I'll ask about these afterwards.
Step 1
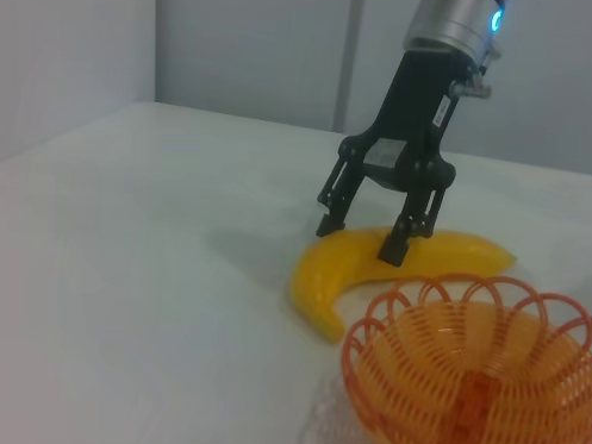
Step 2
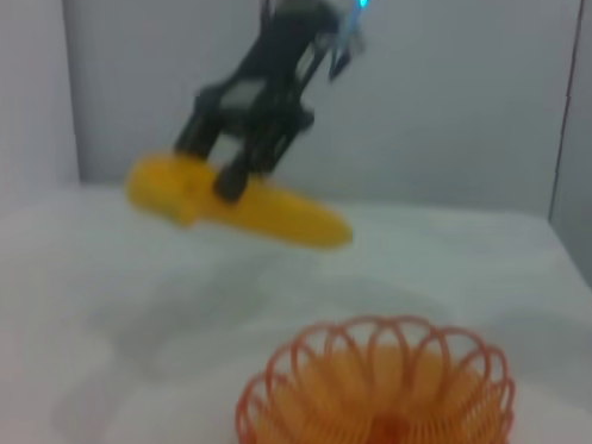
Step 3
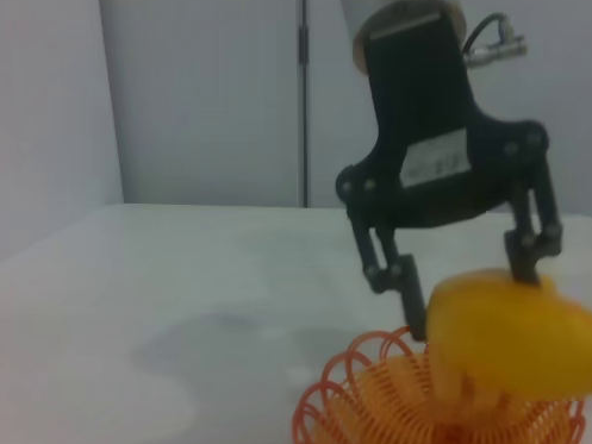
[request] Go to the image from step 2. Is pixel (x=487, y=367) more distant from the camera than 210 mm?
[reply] yes
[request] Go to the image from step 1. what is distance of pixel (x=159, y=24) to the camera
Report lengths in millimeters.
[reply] 904 mm
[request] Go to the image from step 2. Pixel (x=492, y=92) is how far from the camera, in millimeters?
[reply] 904 mm
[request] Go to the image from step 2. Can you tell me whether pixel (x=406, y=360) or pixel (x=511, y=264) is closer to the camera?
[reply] pixel (x=406, y=360)
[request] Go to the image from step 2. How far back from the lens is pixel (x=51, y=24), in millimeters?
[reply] 843 mm
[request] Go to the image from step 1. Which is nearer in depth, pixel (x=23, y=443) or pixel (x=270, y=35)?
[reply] pixel (x=23, y=443)
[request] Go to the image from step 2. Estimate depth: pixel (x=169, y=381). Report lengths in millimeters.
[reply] 453 mm
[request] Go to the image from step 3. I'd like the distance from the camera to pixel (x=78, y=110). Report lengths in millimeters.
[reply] 830 mm
